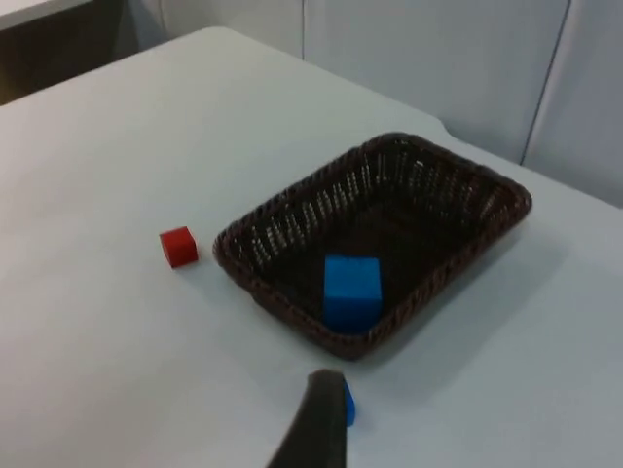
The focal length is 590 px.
estimated depth of the point at (337, 274): 52.6 centimetres.
depth order the point at (492, 27) vs the point at (562, 273) - farther: The point at (492, 27).
the point at (91, 200) camera distance: 71.1 centimetres.
the point at (90, 17) camera distance: 137.5 centimetres.
further back: the point at (219, 334) or the point at (47, 161): The point at (47, 161).
